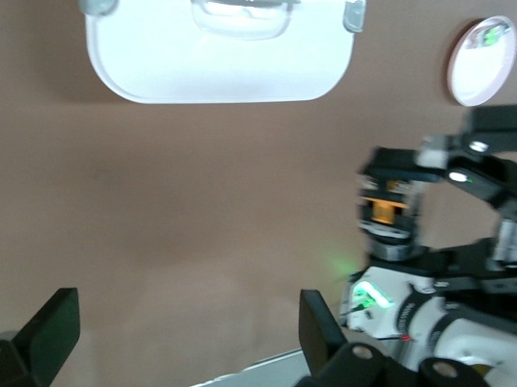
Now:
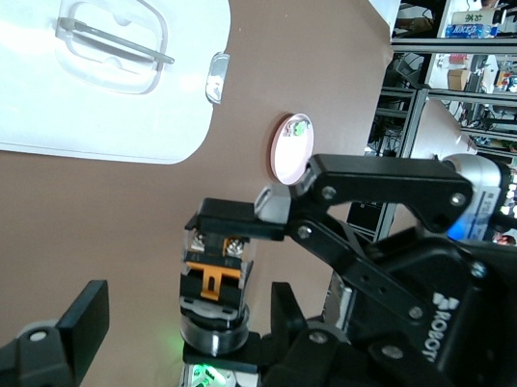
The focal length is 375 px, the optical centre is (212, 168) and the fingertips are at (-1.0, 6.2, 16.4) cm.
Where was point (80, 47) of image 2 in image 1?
[213, 6]
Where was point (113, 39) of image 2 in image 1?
out of view
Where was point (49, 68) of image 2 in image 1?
[190, 32]
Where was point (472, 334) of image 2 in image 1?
out of view
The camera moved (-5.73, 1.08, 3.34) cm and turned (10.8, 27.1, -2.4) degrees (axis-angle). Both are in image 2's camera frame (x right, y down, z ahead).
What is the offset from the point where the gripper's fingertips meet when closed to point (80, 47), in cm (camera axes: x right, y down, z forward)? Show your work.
Match in image 1: (213, 6)
Lens distortion: small
Without the rotation = (213, 6) rotated by (-10.8, -27.1, 2.4) degrees = (33, 69)
Parallax in x = 33 - 80 = -47 px
Pixels from centre = 33 - 212 = -179 px
Depth = (focal length * move right - pixels from centre * move ahead) / parallax = (375 * (-5.73) - (-179) * 3.34) / (-47) = (-2148.75 - (-597.86)) / (-47) = -1550.89 / (-47) = 33.0 cm
Right of the camera: about -11.7 cm
Down from the camera: about -10.8 cm
From the fingertips = (right, down, depth) - fingertips = (-11.7, -10.8, 33.0) - (-1.0, 6.2, 16.4) = (-10.7, -17.0, 16.6) cm
Between the fingers? no
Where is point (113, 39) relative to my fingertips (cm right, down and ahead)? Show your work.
Match in image 1: out of view, so can't triangulate
Depth: about 34.6 cm
Right of the camera = (x - centre x) * depth / focal length = (113 - 212) * 34.6 / 375 = -9.1 cm
Down from the camera = (y - centre y) * depth / focal length = (39 - 168) * 34.6 / 375 = -11.9 cm
From the fingertips = (right, down, depth) - fingertips = (-9.1, -11.9, 34.6) - (-1.0, 6.2, 16.4) = (-8.1, -18.1, 18.2) cm
Between the fingers? no
